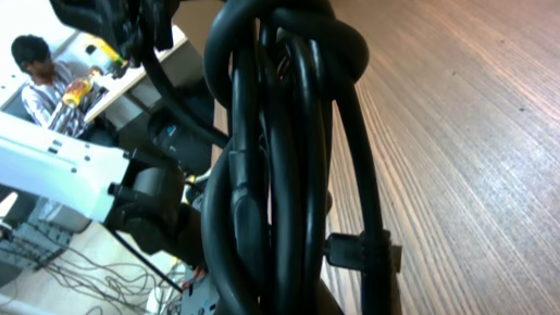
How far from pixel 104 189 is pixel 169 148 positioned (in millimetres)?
1935

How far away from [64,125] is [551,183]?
8.278ft

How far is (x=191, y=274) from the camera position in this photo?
41.7cm

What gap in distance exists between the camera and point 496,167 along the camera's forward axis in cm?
31.0

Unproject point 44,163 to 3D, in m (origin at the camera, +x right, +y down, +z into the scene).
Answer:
(-0.212, 0.005, 0.316)

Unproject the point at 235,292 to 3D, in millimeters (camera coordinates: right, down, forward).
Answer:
(-9, 27, 70)

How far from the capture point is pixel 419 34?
49.2 cm

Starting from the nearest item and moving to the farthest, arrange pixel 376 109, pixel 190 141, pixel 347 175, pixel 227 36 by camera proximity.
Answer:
pixel 227 36
pixel 347 175
pixel 376 109
pixel 190 141

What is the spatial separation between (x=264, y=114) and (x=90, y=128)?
2.66 m

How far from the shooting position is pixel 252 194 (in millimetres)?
77

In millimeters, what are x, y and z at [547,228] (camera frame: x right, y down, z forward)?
(200, 53, 258)

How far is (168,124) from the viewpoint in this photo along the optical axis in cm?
229.1

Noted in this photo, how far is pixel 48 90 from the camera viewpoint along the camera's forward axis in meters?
2.33

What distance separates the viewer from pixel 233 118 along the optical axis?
0.269ft

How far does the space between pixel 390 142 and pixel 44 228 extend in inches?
121.87

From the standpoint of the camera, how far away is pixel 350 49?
3.31 inches

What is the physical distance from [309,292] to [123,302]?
7.341ft

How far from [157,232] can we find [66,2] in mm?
272

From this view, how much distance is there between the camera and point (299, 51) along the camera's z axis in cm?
8.6

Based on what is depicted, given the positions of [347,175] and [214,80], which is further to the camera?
[347,175]

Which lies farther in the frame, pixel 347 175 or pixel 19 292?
pixel 19 292

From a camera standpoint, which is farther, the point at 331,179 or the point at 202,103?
the point at 202,103

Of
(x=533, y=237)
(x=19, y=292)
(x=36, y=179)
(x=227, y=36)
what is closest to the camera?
(x=227, y=36)
